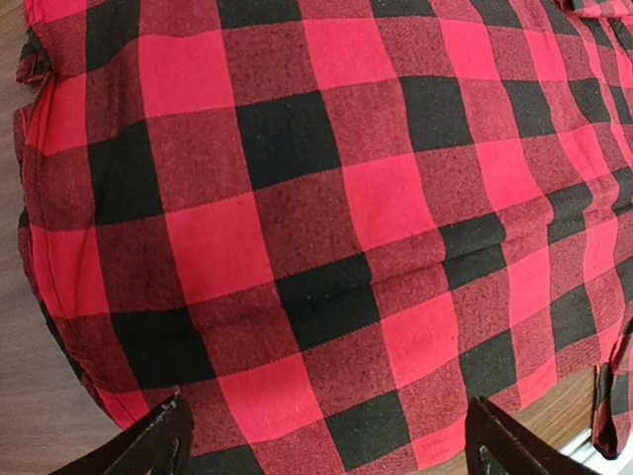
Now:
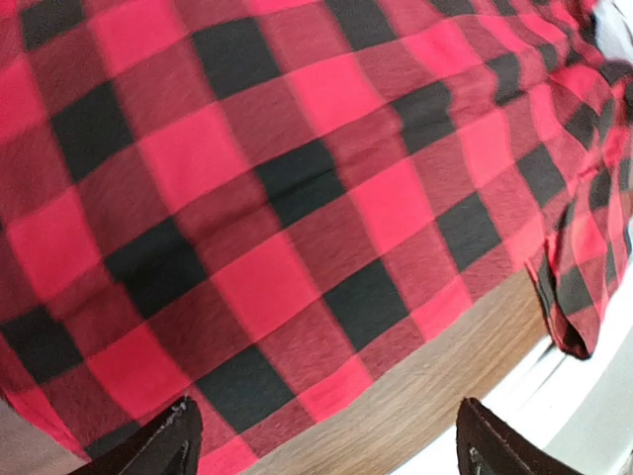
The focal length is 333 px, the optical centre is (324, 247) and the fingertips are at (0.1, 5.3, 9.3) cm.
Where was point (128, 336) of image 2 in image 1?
[276, 363]
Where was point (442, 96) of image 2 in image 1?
[586, 199]
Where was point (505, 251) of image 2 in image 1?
[596, 342]
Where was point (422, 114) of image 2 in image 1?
[568, 211]
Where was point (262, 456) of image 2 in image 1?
out of view
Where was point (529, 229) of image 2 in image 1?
[615, 326]
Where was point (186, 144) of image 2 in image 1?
[384, 186]
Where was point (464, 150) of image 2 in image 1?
[584, 248]
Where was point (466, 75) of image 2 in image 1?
[602, 183]
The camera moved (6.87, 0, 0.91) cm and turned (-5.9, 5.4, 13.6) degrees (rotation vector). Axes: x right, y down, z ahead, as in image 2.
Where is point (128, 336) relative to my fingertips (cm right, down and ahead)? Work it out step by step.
In image 1: (276, 363)
Lens distortion: too large to triangulate
Estimated depth ≈ 13.4 cm
Right of the camera ≈ -9.2 cm
Down from the camera ≈ 4.2 cm
From the fingertips = (right, down, depth) - fingertips = (-9.2, 4.2, 13.4) - (0.1, 5.3, 9.3) = (-9.3, -1.1, 4.1) cm
Would closing now pinch that exact spot? no
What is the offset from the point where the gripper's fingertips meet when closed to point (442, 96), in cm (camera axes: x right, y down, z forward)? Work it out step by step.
In image 1: (586, 199)
Lens distortion: too large to triangulate
Estimated depth ≈ 16.4 cm
Right of the camera ≈ 6.5 cm
Down from the camera ≈ -8.4 cm
From the fingertips = (right, down, depth) - fingertips = (6.5, -8.4, 16.4) - (0.1, 5.3, 9.3) = (6.4, -13.7, 7.1) cm
Would closing now pinch that exact spot? no
